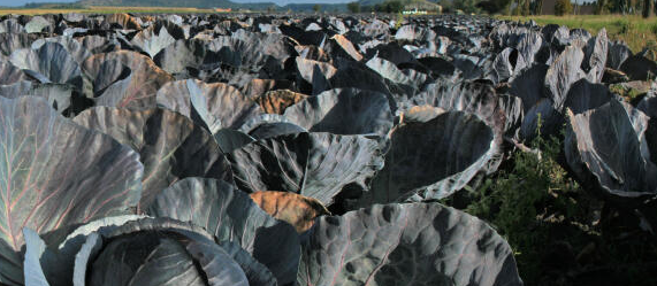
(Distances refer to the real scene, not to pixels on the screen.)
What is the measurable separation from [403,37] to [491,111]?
4369mm

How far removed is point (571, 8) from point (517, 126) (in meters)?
66.9

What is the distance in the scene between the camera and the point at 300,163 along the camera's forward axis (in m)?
1.47

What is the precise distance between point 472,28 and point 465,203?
10.1 meters

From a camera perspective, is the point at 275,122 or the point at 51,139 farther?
the point at 275,122

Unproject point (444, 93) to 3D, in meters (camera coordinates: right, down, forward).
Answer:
(0.43, -0.19, 2.41)

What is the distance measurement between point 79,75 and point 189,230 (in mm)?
1543

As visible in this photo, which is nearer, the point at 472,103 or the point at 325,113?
the point at 325,113

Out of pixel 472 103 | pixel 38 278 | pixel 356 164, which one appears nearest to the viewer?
pixel 38 278

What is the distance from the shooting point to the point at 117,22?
26.3 ft

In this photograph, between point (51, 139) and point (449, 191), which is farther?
point (449, 191)

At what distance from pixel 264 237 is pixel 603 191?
1351 millimetres

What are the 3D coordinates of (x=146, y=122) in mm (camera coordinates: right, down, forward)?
(-386, -44, 1240)

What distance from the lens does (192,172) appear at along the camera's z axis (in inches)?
48.1

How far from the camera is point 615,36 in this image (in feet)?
50.9

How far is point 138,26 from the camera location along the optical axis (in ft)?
22.8

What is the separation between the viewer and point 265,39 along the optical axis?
13.6 feet

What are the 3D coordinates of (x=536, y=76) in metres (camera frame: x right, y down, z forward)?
(1.05, -0.35, 3.32)

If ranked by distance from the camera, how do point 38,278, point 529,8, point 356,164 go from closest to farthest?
point 38,278, point 356,164, point 529,8

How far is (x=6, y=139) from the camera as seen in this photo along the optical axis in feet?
3.12

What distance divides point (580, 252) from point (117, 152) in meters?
2.54

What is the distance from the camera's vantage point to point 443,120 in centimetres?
173

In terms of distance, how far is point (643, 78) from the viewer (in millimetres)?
5623
